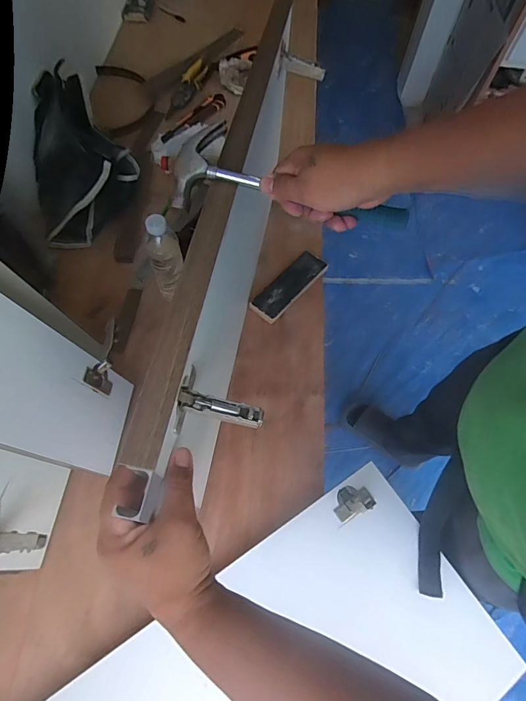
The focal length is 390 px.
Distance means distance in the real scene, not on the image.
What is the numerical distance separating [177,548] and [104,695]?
57.3 centimetres

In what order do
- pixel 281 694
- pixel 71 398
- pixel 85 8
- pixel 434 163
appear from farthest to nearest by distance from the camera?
pixel 85 8
pixel 71 398
pixel 434 163
pixel 281 694

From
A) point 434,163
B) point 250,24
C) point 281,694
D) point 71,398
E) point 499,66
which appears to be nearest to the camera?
point 281,694

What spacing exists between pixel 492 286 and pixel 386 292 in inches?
16.80

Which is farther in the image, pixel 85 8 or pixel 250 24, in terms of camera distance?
pixel 250 24

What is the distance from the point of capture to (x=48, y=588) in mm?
541

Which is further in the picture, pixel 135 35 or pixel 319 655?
pixel 135 35

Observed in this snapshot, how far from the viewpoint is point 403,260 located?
5.259 feet

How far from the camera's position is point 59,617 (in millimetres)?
529

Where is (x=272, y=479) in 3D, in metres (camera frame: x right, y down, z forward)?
(0.015, 0.206, 0.625)

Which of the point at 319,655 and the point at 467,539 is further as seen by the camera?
the point at 467,539

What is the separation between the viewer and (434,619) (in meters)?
0.52

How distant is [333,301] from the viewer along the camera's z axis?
4.968 feet

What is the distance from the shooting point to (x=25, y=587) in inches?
20.95

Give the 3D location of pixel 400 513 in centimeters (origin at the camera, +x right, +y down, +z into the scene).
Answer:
(20.6, 24.6, 58.9)

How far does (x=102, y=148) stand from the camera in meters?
0.73

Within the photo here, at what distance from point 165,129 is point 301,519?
98.3 cm

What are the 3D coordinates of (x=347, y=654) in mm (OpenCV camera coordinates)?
(66, 238, 306)

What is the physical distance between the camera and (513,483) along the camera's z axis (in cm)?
28.7

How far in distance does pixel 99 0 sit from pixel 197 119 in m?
0.49

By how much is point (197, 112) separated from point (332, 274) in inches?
30.39

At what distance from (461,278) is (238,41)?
3.819 feet

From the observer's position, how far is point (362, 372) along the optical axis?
1.37m
